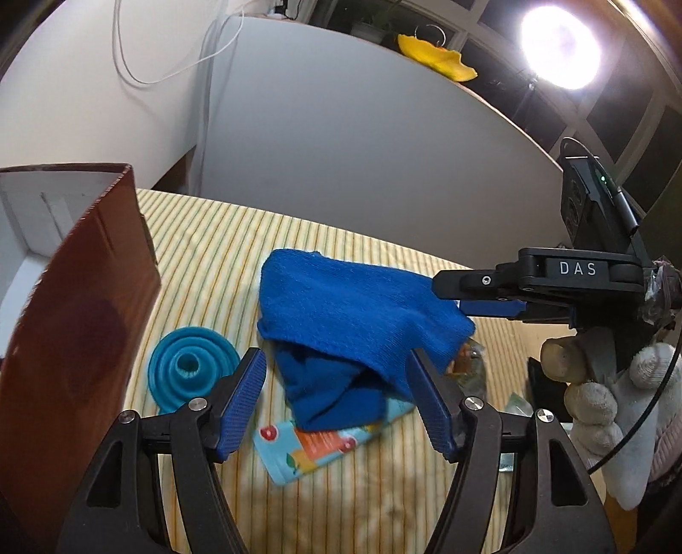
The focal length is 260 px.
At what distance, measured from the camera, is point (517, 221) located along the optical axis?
620 millimetres

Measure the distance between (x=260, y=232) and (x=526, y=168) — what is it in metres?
0.657

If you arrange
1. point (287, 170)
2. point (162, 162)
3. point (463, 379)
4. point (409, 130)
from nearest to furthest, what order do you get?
point (463, 379), point (162, 162), point (409, 130), point (287, 170)

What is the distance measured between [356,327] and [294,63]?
50.6 cm

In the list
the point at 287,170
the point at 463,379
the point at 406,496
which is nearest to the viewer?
the point at 406,496

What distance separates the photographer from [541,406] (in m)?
0.183

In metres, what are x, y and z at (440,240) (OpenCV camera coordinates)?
(0.295, -0.116, 0.702)

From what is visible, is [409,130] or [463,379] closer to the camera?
[463,379]

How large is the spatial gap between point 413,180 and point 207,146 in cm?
49.1

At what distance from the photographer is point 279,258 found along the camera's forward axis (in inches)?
6.60

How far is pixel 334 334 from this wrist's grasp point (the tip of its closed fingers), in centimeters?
0.8

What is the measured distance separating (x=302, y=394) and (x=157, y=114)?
0.454 metres

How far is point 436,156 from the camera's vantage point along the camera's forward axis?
0.510 metres

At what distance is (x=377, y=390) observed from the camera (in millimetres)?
139

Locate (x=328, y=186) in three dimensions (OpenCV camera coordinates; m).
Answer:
(-0.019, -0.224, 0.589)

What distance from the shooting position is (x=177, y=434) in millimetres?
55

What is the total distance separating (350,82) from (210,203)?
385 mm

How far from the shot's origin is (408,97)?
1.361 ft

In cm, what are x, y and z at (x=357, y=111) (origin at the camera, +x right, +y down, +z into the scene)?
(4.3, -34.2, 44.9)

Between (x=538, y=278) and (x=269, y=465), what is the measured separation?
16.7 centimetres

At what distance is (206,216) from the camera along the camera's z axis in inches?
8.45

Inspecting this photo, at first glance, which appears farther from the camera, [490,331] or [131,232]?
[490,331]

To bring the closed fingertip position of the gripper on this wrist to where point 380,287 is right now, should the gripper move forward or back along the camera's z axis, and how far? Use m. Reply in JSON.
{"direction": "forward", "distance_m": 0.043}

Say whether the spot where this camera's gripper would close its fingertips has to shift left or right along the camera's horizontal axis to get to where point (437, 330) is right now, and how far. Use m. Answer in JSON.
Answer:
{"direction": "right", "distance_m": 0.069}

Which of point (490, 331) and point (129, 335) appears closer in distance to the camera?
point (129, 335)

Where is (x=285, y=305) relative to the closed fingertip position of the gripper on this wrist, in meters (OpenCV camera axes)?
(-0.028, -0.022, 0.012)

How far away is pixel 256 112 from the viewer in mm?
447
